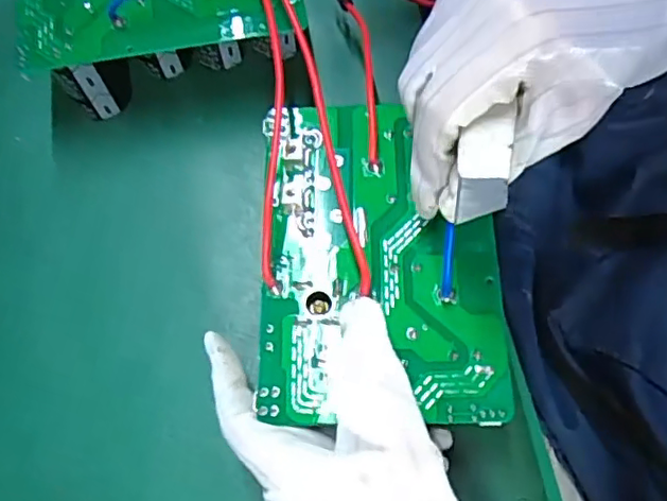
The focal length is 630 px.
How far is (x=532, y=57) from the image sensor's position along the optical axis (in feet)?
0.750

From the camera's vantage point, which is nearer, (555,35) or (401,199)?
(555,35)

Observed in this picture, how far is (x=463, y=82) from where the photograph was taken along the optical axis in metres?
0.235

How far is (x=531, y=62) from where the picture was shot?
9.02 inches

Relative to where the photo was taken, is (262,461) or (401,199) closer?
(262,461)

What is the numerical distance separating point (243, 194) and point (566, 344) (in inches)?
9.68

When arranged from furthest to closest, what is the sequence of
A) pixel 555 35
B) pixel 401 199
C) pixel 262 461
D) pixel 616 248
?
pixel 616 248 > pixel 401 199 > pixel 262 461 > pixel 555 35

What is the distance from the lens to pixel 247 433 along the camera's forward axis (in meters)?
0.265

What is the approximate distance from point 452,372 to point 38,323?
228 millimetres

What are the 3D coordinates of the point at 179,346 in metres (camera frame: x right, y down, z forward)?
(-0.084, 0.053, 0.345)

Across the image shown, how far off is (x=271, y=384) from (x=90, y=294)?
0.138m

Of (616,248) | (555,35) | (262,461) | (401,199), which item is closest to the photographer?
(555,35)

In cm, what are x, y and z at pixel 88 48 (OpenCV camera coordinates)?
(-13.3, -11.0, 34.2)

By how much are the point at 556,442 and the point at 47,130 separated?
375 mm

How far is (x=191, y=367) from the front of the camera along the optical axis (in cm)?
34.1

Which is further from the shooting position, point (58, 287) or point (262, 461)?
point (58, 287)

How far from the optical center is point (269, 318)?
0.290 meters

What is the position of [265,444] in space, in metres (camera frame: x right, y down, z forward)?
(-0.028, 0.080, 0.261)

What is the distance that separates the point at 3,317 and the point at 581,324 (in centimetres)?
37.1

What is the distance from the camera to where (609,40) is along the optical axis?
240 mm

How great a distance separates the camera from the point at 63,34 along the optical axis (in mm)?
346

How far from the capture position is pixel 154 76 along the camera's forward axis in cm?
39.4

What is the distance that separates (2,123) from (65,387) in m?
0.171
